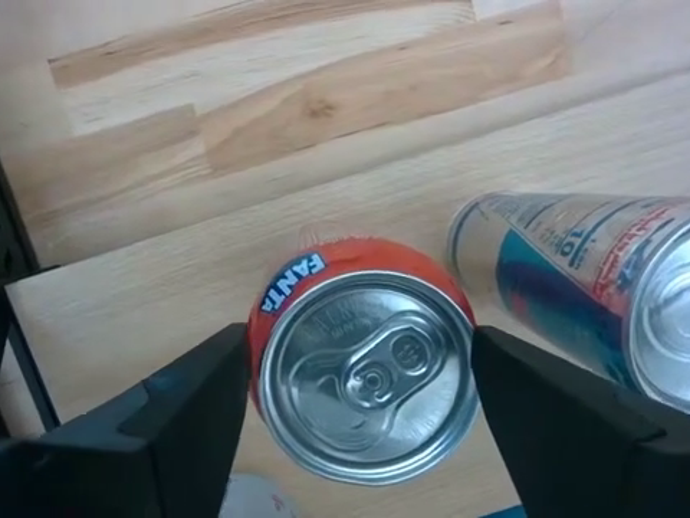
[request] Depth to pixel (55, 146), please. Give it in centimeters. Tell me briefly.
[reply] The estimated depth of pixel (55, 146) from the camera is 25.3 centimeters.
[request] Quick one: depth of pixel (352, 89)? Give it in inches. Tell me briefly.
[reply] Pixel (352, 89) appears at a camera distance of 10.4 inches.
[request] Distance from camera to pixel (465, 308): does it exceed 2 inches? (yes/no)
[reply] yes
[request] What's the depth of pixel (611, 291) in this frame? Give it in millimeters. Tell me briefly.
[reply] In camera coordinates, pixel (611, 291) has a depth of 113 millimeters.
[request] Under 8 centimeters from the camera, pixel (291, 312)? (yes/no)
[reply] no
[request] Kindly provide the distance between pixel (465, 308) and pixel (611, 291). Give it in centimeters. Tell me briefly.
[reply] The straight-line distance between pixel (465, 308) and pixel (611, 291) is 3.5 centimeters.
